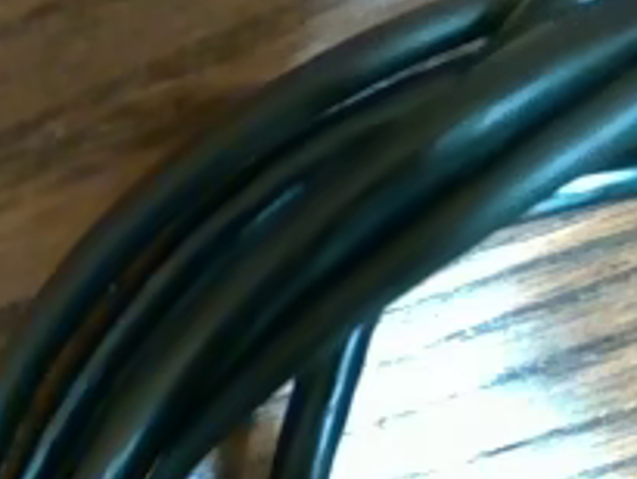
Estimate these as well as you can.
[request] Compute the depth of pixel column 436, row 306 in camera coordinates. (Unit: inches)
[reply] Around 3.7 inches
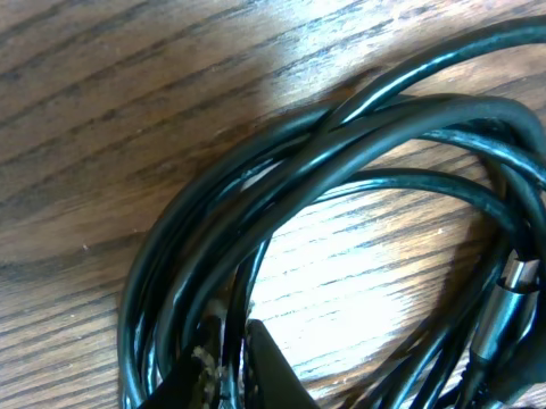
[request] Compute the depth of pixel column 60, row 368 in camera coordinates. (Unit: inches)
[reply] Around 3.7 inches
